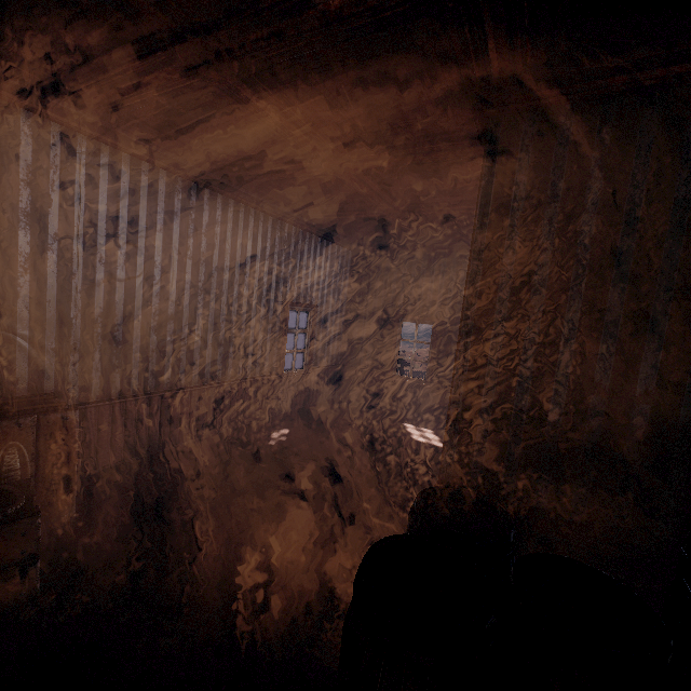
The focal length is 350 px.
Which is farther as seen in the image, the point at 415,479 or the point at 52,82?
the point at 415,479

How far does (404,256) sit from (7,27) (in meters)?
6.77

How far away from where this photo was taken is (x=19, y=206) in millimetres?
3258

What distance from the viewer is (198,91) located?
2.96 meters

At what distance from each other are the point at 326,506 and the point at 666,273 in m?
3.63

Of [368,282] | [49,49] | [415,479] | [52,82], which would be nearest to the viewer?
[49,49]

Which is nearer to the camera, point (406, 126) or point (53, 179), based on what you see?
point (406, 126)

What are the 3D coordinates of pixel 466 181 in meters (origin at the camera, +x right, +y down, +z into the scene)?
(1.49, -2.00, 4.23)

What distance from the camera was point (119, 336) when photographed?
4.19 meters

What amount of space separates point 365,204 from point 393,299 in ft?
10.0

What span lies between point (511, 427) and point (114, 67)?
4.17 metres

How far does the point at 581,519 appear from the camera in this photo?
2.35 meters

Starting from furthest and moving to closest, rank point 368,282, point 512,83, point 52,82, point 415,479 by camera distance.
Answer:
point 368,282, point 415,479, point 52,82, point 512,83

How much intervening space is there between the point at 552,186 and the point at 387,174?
7.65 ft

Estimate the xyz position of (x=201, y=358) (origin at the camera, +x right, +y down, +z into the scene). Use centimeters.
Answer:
(-220, 21, 526)

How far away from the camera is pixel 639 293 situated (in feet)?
7.10

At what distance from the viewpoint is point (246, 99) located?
9.87 feet

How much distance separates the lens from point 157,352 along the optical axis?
4637 mm

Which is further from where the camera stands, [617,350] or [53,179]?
[53,179]

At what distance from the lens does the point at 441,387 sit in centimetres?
771

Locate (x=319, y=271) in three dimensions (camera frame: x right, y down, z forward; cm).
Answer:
(-58, -163, 762)

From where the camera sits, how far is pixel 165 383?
189 inches

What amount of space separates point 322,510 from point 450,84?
4105mm
